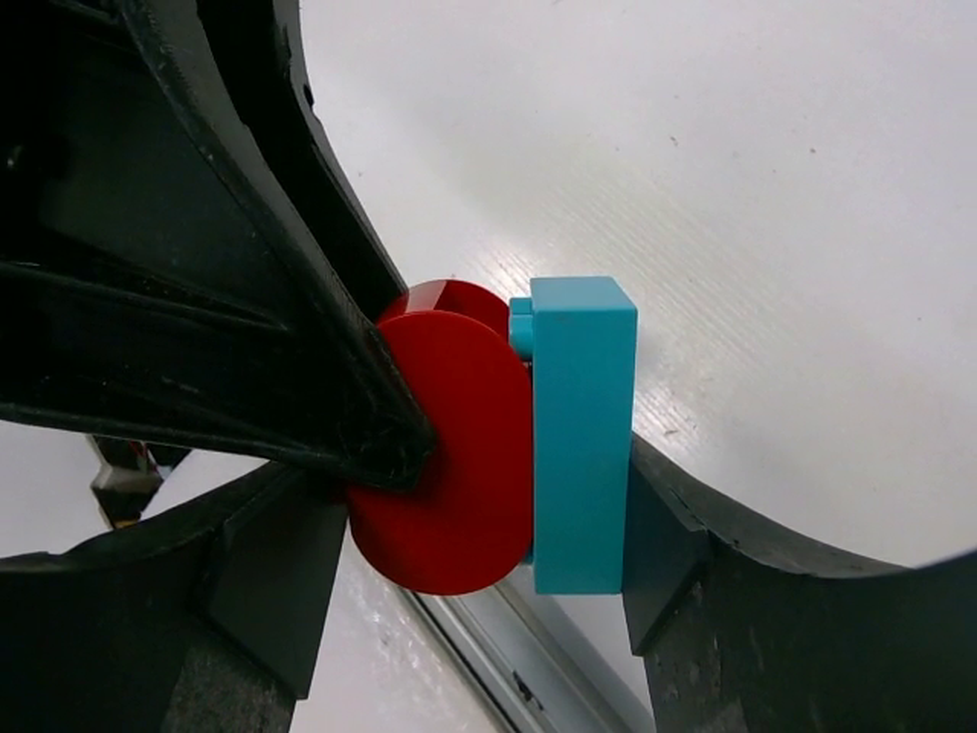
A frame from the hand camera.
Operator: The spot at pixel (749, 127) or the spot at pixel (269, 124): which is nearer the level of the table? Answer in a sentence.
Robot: Of the spot at pixel (749, 127) and the spot at pixel (269, 124), the spot at pixel (749, 127) is lower.
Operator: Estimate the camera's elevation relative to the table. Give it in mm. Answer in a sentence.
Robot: The lens's height over the table is 336mm.
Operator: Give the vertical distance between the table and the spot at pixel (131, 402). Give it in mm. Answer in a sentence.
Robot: Measured up from the table, the spot at pixel (131, 402) is at 262mm.
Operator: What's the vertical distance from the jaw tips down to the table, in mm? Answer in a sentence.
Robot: To bring its tips level with the table, the hand must descend 195mm.
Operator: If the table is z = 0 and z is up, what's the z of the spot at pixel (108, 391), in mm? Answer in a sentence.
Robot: Measured up from the table, the spot at pixel (108, 391) is at 264mm.
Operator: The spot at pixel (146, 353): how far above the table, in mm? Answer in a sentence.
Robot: Relative to the table, the height of the spot at pixel (146, 353) is 263mm.
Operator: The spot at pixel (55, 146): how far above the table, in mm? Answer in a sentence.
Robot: The spot at pixel (55, 146) is 281mm above the table.
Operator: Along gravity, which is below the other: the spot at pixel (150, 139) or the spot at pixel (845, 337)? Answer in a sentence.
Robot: Of the spot at pixel (150, 139) and the spot at pixel (845, 337), the spot at pixel (845, 337) is lower.
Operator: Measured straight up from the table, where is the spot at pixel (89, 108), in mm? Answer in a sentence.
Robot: Measured up from the table, the spot at pixel (89, 108) is at 282mm.
